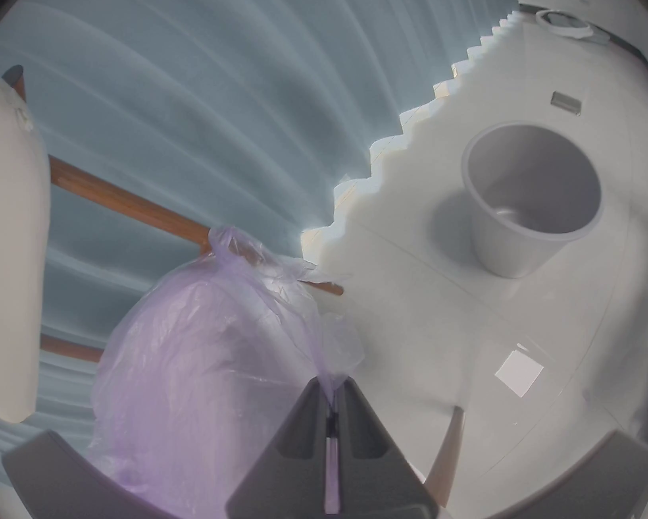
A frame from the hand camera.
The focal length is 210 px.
<question>Does the point at (497,377) or the point at (320,139) sit farther from the camera?</question>
<answer>The point at (320,139)</answer>
<question>Give the depth of the point at (393,178) relative to the camera.</question>
<answer>62.0 centimeters</answer>
<question>Which one is closer up, the point at (250,155) or the point at (337,219)?</question>
<answer>The point at (250,155)</answer>
<question>Judge whether the point at (313,141) lies more than 100 centimeters away from the camera.</question>
<answer>No</answer>
<question>If you measured straight from the point at (250,155) to the point at (497,377) with a ruler, what would you get?</question>
<answer>69.2 centimeters</answer>
